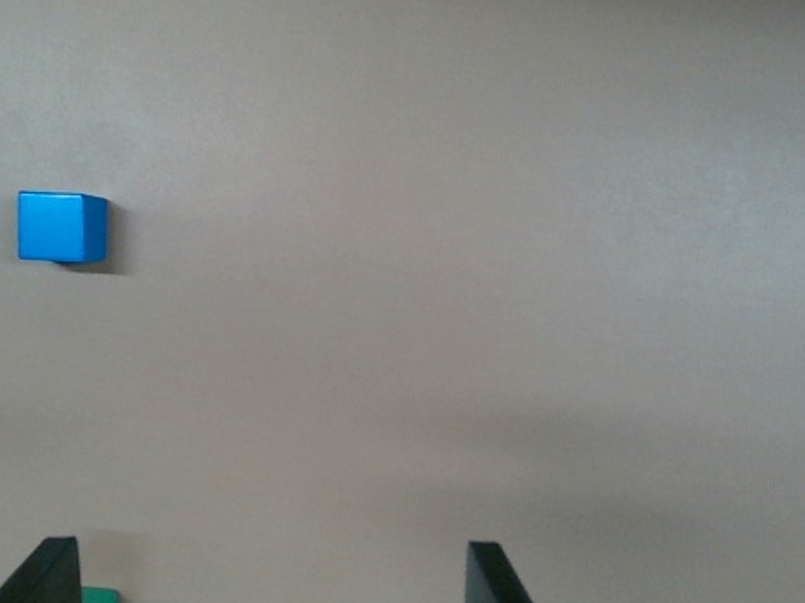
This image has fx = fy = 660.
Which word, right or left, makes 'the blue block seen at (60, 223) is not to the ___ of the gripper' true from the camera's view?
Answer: Right
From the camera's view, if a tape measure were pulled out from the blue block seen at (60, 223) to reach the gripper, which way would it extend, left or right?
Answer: Right
